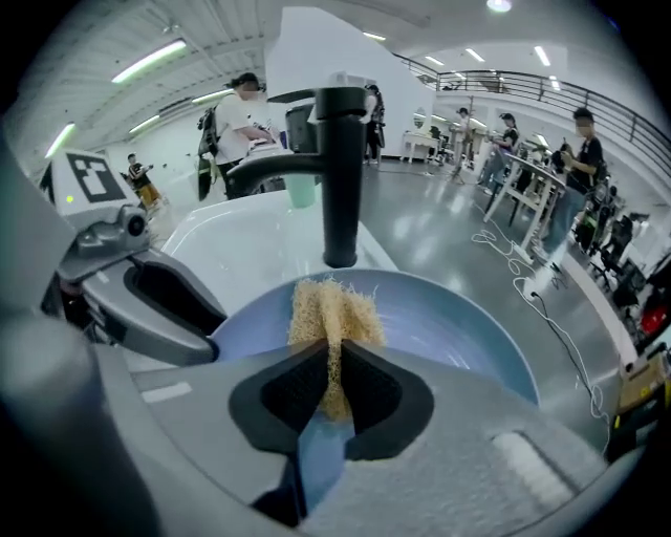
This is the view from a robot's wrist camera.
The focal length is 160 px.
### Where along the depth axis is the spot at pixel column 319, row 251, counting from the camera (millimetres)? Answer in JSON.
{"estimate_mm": 223}

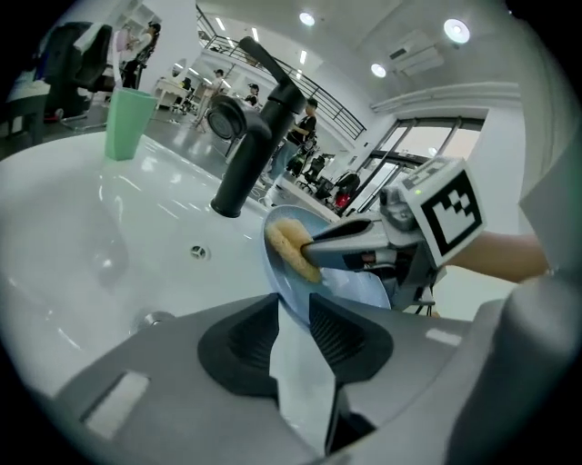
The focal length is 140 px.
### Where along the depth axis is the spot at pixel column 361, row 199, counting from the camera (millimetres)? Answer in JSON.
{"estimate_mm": 3880}

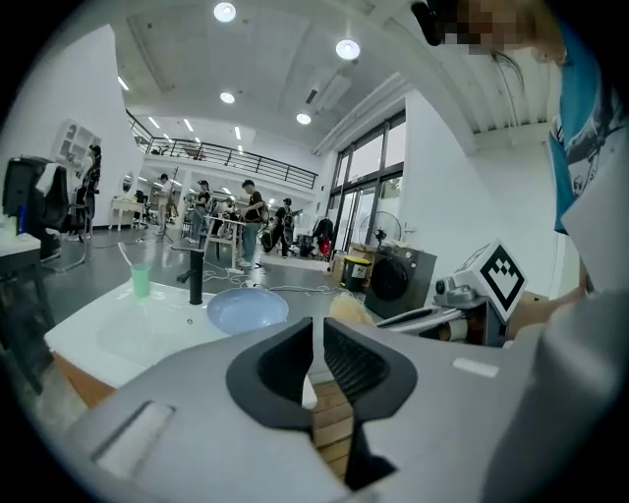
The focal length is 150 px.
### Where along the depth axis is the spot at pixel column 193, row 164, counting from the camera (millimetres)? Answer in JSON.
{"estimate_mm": 3914}

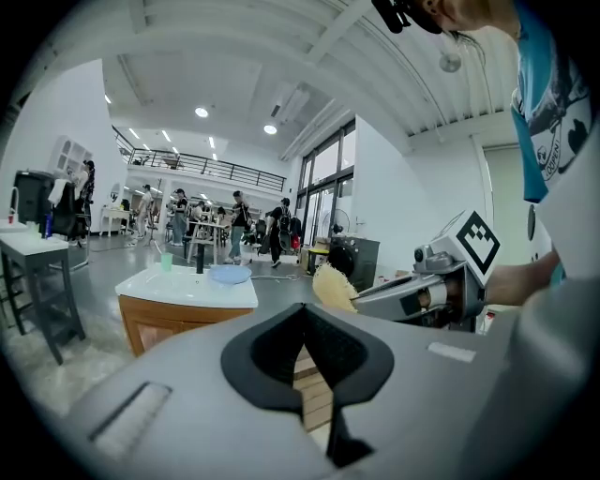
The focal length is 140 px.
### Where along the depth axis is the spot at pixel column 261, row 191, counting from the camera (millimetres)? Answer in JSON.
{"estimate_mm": 5956}

